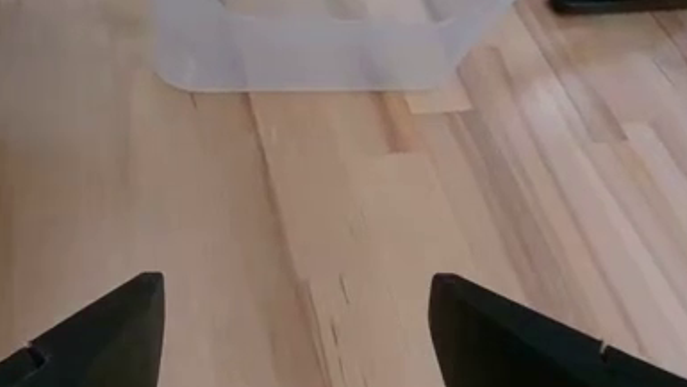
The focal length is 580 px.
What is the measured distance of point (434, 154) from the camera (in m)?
0.334

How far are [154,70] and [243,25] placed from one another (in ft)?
0.231

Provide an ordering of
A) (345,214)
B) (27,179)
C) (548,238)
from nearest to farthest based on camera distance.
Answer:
(27,179), (345,214), (548,238)

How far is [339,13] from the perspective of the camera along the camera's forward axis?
0.377m

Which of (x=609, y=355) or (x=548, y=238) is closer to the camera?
(x=609, y=355)

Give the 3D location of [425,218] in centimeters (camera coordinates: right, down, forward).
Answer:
(4.1, 1.3, 30.9)

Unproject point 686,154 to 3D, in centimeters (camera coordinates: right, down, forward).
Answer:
(20.8, -2.4, 39.3)

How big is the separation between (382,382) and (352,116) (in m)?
0.147

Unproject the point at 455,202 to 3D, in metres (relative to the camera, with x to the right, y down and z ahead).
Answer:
(0.058, 0.005, 0.321)

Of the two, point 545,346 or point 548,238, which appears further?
point 548,238

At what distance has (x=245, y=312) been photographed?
0.253m

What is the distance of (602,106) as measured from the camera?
397mm

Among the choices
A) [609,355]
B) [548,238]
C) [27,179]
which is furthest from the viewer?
[548,238]

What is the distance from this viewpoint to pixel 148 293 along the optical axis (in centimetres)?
9.1

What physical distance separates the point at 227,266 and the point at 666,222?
25.2 centimetres

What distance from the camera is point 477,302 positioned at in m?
0.095

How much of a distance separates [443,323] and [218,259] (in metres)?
0.175

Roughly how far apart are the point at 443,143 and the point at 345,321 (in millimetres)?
127

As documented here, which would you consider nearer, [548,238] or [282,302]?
[282,302]

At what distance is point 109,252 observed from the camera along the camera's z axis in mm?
248

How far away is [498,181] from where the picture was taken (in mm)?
337

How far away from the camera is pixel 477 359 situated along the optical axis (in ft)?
0.305

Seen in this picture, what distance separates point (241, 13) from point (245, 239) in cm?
15.7
